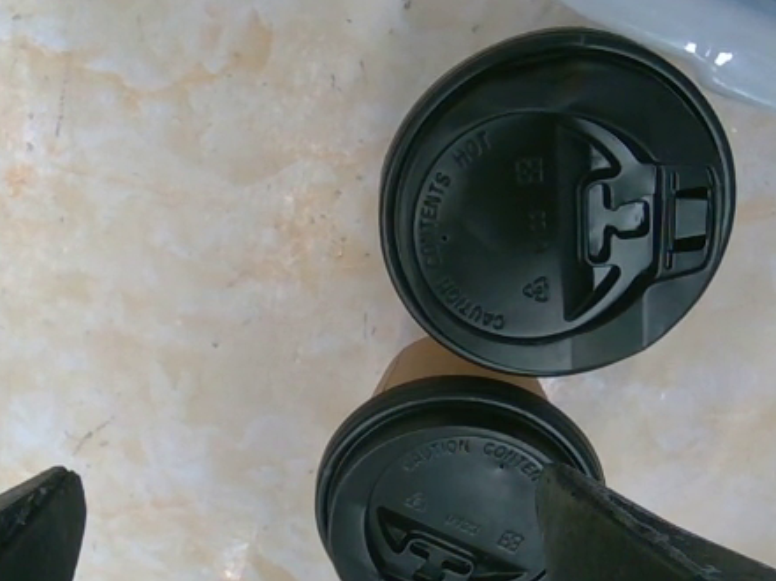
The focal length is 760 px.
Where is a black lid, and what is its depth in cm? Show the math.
Position in the image: (560, 159)
Edge pixels: (428, 331), (683, 76)
Apparent size = √((683 − 428)² + (331 − 76)²) = 361 px
Real size ≈ 8.7 cm
Distance from the camera = focal length × real size / apparent size = 760 × 8.7 / 361 = 18.3 cm
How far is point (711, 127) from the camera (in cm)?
18.1
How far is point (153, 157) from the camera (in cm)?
29.9
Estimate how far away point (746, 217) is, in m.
0.275
